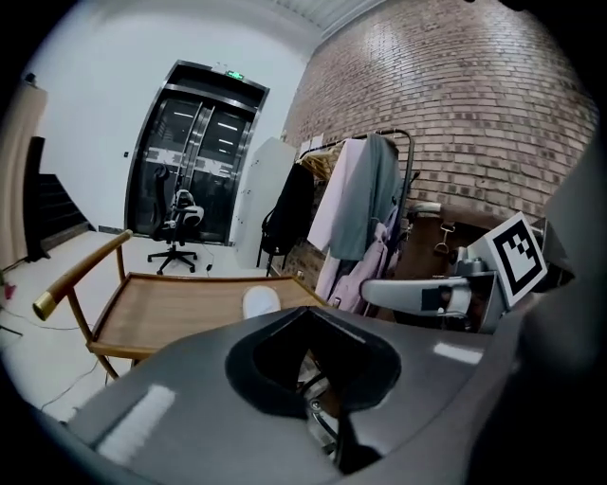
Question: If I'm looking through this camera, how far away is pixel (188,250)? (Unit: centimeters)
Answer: 191 cm

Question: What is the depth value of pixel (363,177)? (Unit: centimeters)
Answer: 46 cm

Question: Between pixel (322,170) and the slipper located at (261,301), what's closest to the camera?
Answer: the slipper located at (261,301)

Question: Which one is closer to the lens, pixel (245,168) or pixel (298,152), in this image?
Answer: pixel (298,152)

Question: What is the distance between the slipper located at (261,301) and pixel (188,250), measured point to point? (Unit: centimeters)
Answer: 230 cm

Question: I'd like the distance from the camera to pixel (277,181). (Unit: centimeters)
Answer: 180 cm

